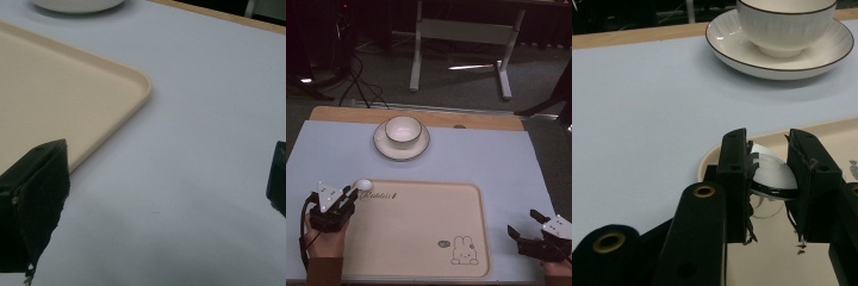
**Question:** How much farther into the scene does the surface at <621, 133> lie than the white ceramic spoon seen at <771, 173>?
**Answer:** Looks like 6.3 inches.

**Question:** How far does the camera sit from the surface at <746, 59>?
**Answer:** The surface at <746, 59> sits about 12.7 inches away.

**Question:** Quick check: how far is the white ceramic spoon seen at <771, 173> from the surface at <746, 59>?
**Answer:** They're about 10.2 inches apart.

**Question:** which is deeper the surface at <595, 143> or the surface at <636, 47>
**Answer:** I'd go with the surface at <636, 47>.

**Question:** Camera-to-surface at <624, 57> range?
**Answer:** 13.8 inches or so.

**Question:** which is deeper the surface at <832, 97> or the surface at <596, 215>
**Answer:** The surface at <832, 97> is the farther one.

